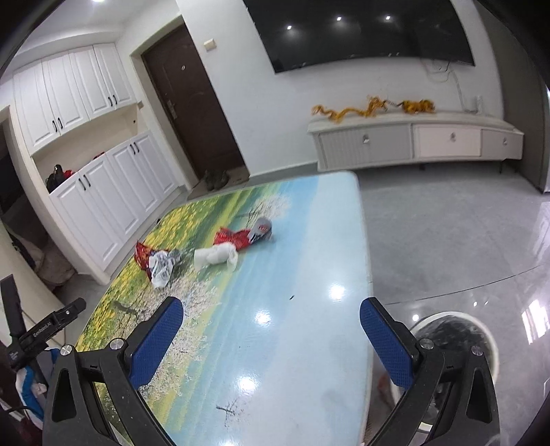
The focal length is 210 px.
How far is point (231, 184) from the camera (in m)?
2.007
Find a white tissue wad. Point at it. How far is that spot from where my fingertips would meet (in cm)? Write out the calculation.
Where the fingertips would meet: at (273, 297), depth ≈ 12.9 cm
White tissue wad: at (220, 253), depth ≈ 33.7 cm
Forward = object depth - fingertip depth = 33.7 - 12.9 = 20.8 cm
Right of the fingertips ≈ -8.4 cm
Down from the fingertips ≈ -1.4 cm
Straight-line distance = sqrt(forward^2 + right^2 + down^2) = sqrt(20.8^2 + (-8.4)^2 + (-1.4)^2) = 22.5 cm
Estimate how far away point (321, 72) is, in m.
1.060
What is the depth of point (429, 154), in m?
1.007
